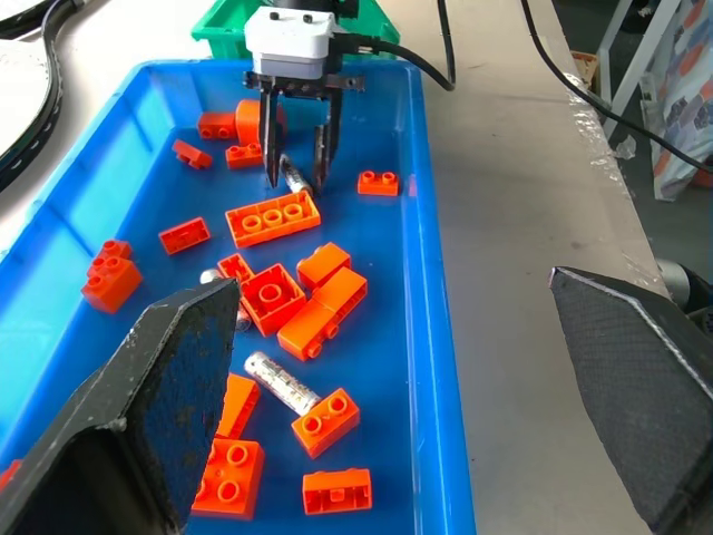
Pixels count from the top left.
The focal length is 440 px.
Between the point at (421, 376) and the point at (488, 217), the nearer to the camera turns out to be the point at (421, 376).
distance from the point at (280, 319) to the point at (52, 136) is roughly 30.8cm
Of the point at (144, 192) and the point at (414, 184), nearest the camera position is the point at (414, 184).
The photo places the point at (280, 319) at a depth of 24.8cm.
Measured from the camera, the point at (374, 161) is 35.1cm away.
Between the point at (414, 184) and the point at (374, 161), the distance is 9.8cm.
The distance between the lens and the point at (52, 136) is 39.1cm.
